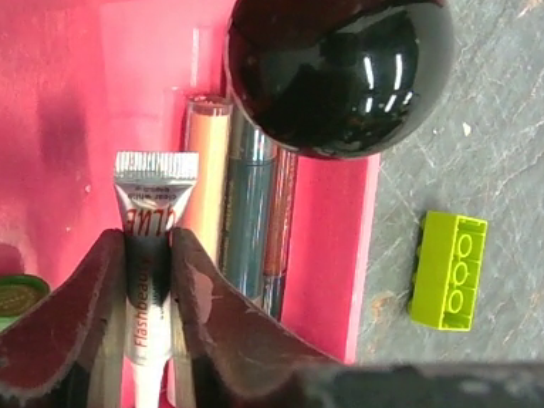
- Work out how far the dark pencil @ (246, 219) is from the camera's viewpoint.
A) 11.2 centimeters
B) 6.6 centimeters
C) 19.1 centimeters
- C) 19.1 centimeters
- Work out how far the small white tube @ (155, 188) is from the camera's viewpoint.
A) 4.1 centimeters
B) 7.1 centimeters
C) 2.4 centimeters
D) 12.1 centimeters
- D) 12.1 centimeters
- Work out how far the green-capped tube @ (9, 302) is from the camera's viewpoint.
A) 8.6 centimeters
B) 5.1 centimeters
C) 14.5 centimeters
- C) 14.5 centimeters
